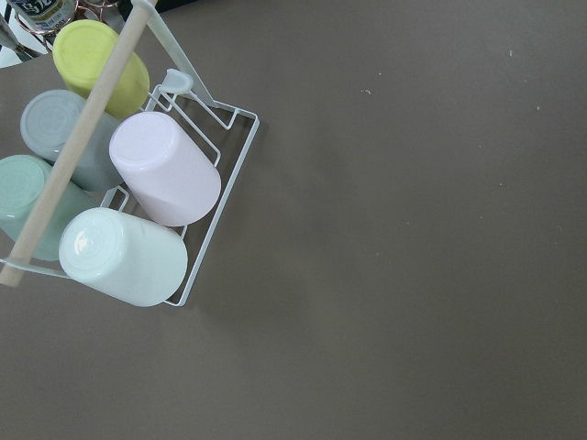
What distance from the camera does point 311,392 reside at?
424 millimetres

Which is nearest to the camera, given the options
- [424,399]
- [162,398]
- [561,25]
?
[424,399]

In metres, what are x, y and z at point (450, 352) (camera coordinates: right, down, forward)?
(0.154, 0.127, 0.418)

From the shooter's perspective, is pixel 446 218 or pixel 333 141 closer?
pixel 446 218

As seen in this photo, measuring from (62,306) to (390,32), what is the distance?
1.599 ft

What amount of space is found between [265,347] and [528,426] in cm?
25.9

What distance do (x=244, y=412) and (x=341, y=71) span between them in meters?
0.387

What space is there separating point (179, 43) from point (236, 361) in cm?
38.7

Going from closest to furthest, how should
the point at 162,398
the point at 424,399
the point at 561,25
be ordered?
the point at 424,399, the point at 162,398, the point at 561,25

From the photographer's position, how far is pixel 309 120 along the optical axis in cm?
48.8

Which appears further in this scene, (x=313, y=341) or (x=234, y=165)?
(x=234, y=165)

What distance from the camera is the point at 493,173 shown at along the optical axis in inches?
17.79

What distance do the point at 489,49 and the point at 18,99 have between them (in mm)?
575

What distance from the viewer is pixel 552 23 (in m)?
0.482

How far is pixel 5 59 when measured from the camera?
0.612m

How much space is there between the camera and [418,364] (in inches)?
16.49

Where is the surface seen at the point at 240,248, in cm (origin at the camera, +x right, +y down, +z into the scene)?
(-5.8, 2.9, 46.4)

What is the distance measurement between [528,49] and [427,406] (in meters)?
0.401

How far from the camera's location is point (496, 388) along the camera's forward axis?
0.406 meters

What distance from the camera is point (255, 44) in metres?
0.518

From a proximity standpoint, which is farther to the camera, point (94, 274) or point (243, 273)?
point (243, 273)

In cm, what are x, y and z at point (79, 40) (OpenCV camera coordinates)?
(-17.7, -15.0, 35.0)

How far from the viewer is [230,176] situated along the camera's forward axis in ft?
1.581
